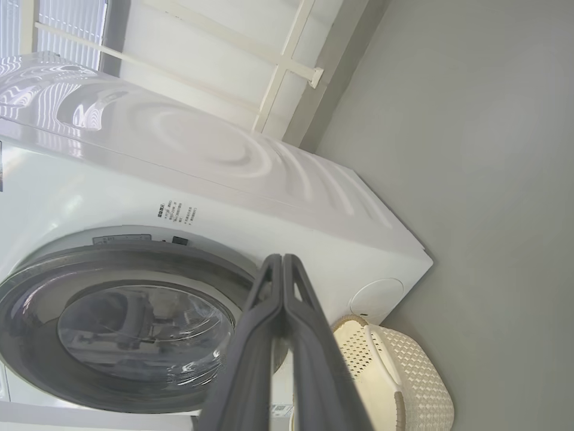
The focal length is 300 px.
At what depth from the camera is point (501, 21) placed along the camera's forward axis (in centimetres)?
59.3

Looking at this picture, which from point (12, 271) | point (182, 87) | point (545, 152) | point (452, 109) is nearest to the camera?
point (12, 271)

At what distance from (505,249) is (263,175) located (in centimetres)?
41.4

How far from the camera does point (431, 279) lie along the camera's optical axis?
56.6cm

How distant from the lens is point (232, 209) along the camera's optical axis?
40.3 centimetres

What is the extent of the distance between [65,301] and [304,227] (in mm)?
368

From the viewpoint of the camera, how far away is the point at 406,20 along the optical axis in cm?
89.5

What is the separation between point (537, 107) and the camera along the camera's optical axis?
1.588 feet

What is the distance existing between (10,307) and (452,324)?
67.7 cm

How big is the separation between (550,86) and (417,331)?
462mm

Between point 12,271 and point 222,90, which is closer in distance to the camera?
point 12,271

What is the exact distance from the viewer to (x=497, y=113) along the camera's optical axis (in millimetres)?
548

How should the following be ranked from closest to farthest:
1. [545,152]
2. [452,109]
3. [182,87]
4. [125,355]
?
1. [545,152]
2. [125,355]
3. [452,109]
4. [182,87]

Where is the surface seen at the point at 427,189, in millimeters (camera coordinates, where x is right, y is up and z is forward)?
(297, 54, 643)

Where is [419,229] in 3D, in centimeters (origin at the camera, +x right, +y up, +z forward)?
(27.7, -3.0, 63.1)

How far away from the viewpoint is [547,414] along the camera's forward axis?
1.133ft

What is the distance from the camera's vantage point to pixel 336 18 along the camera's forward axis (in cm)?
121.0

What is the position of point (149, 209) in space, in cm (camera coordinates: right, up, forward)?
(-18.2, 0.8, 37.9)

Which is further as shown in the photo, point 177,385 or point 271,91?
point 271,91

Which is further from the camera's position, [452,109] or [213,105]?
[213,105]

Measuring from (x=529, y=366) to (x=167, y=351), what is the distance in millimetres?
606

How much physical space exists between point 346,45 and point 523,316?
0.983 meters

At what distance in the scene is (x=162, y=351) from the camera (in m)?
0.563
